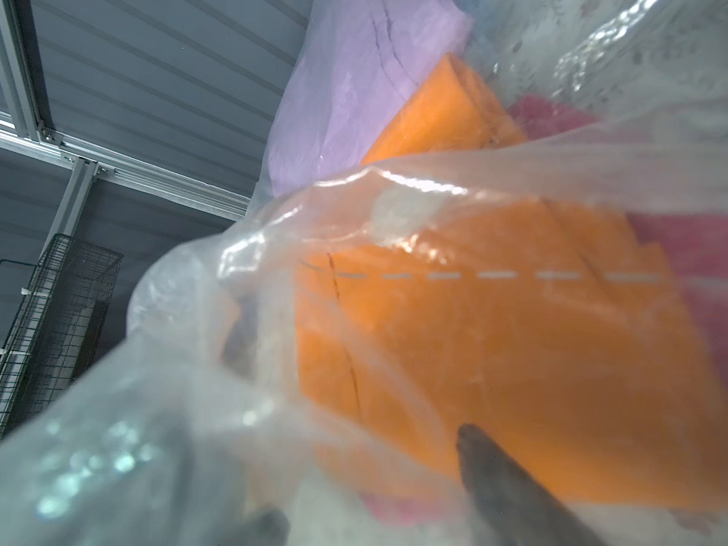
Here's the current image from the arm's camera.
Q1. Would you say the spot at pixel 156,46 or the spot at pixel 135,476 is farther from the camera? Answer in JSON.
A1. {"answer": "spot at pixel 156,46"}

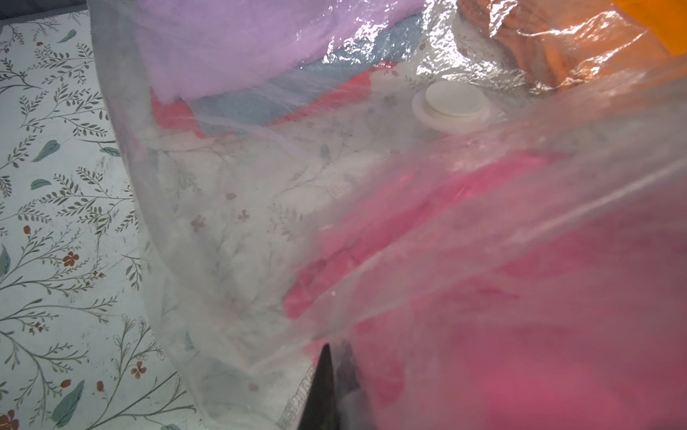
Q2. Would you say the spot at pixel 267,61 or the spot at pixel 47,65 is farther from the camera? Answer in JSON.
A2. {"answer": "spot at pixel 47,65"}

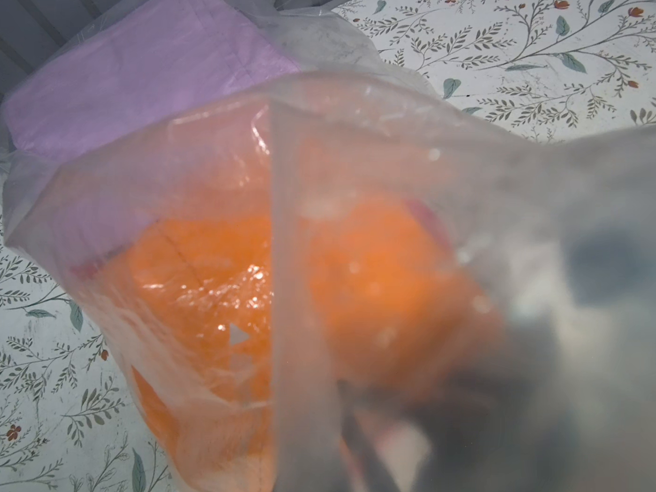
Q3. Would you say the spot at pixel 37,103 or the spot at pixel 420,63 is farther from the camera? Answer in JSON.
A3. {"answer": "spot at pixel 420,63"}

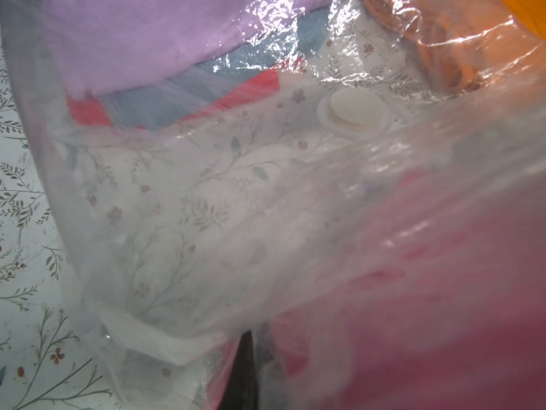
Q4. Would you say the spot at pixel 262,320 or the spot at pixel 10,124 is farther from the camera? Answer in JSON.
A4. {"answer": "spot at pixel 10,124"}

